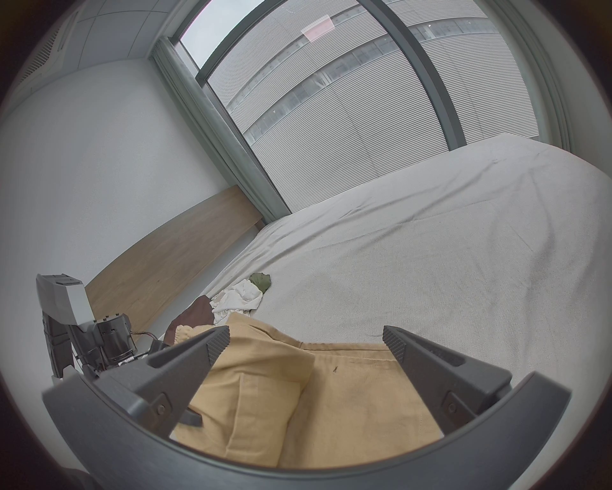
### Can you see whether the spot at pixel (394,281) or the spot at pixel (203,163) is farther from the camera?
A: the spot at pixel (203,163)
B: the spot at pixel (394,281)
A

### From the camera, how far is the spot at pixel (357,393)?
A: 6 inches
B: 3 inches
A

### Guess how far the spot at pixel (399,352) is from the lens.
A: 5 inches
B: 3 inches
B

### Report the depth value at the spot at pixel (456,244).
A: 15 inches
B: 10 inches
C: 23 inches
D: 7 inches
B

